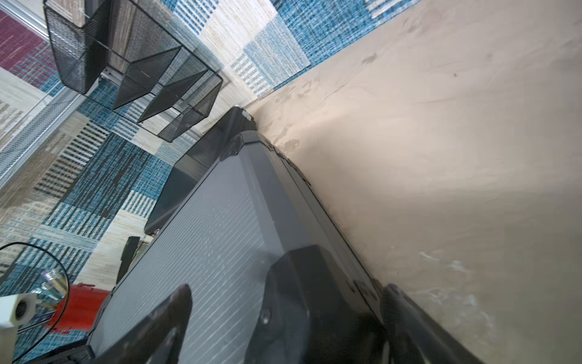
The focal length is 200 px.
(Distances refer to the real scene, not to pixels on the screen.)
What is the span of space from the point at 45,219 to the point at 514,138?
998 millimetres

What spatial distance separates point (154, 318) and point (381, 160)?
206 millimetres

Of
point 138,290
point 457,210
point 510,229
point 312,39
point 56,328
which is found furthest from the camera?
point 56,328

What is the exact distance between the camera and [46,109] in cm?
60.4

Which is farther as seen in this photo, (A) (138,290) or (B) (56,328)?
(B) (56,328)

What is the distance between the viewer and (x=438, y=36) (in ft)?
0.760

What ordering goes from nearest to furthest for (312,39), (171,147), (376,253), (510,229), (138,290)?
(510,229)
(376,253)
(138,290)
(312,39)
(171,147)

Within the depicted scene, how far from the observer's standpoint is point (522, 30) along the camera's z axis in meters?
0.172

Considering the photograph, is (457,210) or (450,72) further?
(450,72)

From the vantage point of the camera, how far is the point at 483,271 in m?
0.123

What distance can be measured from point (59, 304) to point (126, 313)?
1.609ft

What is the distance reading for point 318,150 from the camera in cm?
28.2

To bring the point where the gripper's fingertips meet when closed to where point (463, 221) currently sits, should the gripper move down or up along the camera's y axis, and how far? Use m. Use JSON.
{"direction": "up", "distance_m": 0.025}

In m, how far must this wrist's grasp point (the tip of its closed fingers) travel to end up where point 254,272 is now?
0.043

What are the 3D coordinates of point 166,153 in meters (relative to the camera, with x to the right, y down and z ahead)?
(-0.494, -0.104, 0.832)

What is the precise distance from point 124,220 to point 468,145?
933 mm

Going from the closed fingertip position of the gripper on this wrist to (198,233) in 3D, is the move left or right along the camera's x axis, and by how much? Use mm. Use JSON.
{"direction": "left", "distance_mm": 90}

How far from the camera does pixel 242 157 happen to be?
19.4 cm

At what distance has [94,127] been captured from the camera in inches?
27.16

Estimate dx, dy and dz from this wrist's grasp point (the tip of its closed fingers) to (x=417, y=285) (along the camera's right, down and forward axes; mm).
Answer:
(89, 17, 46)

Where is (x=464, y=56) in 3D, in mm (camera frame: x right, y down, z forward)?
(171, -112, 198)

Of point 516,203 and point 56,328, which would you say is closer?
point 516,203

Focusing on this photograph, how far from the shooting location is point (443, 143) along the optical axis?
0.173 metres

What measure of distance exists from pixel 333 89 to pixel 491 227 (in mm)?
263

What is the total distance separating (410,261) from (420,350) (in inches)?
3.56

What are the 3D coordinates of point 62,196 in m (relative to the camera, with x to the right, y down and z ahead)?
(-0.696, 0.046, 0.630)

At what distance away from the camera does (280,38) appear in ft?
1.409
